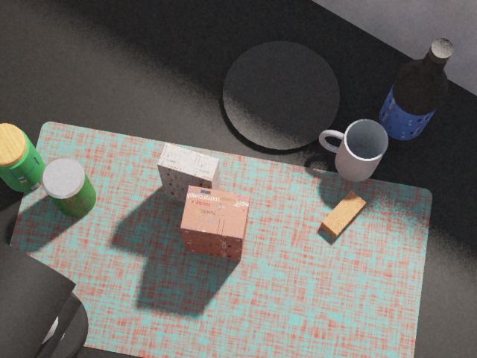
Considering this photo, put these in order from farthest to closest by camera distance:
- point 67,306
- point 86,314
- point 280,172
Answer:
point 280,172 > point 86,314 > point 67,306

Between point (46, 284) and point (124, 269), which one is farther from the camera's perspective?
point (124, 269)

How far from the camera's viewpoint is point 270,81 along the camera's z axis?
140.1cm

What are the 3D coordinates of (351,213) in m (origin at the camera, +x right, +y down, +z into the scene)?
(0.182, 0.056, 1.311)

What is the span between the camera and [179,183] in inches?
48.66

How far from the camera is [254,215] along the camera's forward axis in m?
1.333

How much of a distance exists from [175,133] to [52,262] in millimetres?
293

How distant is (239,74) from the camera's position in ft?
4.578

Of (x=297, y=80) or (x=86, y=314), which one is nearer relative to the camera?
(x=86, y=314)

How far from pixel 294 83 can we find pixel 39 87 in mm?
437

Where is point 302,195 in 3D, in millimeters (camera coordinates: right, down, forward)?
(106, 28, 1344)

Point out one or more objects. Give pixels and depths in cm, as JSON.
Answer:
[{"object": "bottle", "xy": [416, 95], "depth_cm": 118.3}]

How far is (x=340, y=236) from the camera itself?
132.5cm

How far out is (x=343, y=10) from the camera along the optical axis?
4.659ft

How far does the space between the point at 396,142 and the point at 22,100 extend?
0.634m

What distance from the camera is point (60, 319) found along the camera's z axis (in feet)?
3.798

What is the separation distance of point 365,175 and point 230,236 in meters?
0.287

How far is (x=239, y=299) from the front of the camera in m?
1.293
